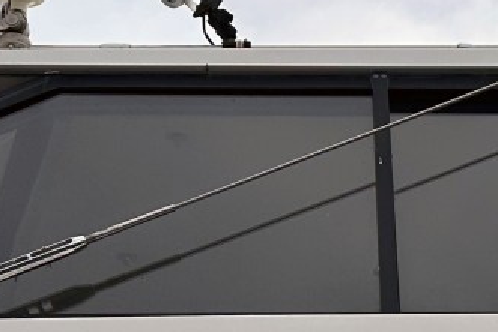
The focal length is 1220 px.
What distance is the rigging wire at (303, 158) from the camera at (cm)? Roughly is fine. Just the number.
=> 165
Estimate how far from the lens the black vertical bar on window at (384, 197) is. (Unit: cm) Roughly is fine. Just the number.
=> 175
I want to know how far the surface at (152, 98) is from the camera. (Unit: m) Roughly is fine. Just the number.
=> 1.88
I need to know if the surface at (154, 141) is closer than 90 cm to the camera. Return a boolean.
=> False
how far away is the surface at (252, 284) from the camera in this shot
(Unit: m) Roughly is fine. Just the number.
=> 1.65
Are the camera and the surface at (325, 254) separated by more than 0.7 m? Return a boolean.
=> True
